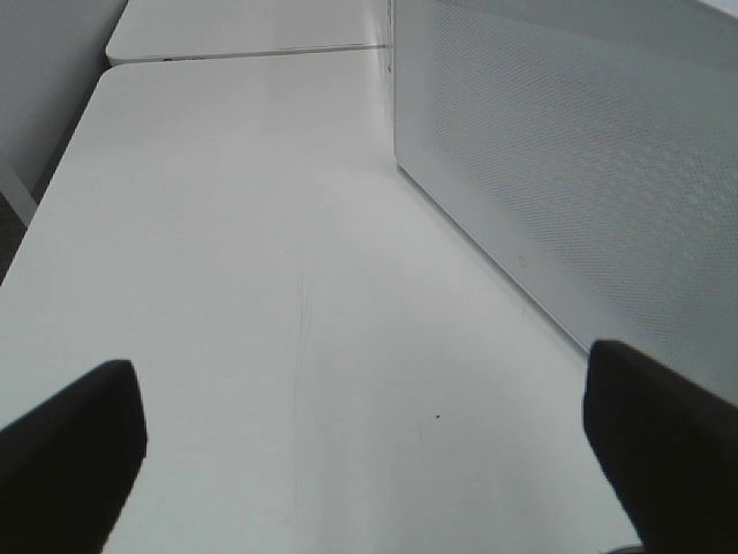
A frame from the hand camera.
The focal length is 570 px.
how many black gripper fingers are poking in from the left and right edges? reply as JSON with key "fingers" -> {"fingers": 2}
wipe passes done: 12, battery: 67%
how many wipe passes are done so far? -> 12 wipe passes
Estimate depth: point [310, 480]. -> 358 mm
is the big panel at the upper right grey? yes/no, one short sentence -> Yes, the panel at the upper right is grey.
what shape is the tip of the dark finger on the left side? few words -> blunt, rounded point
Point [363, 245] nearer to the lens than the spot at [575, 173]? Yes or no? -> no
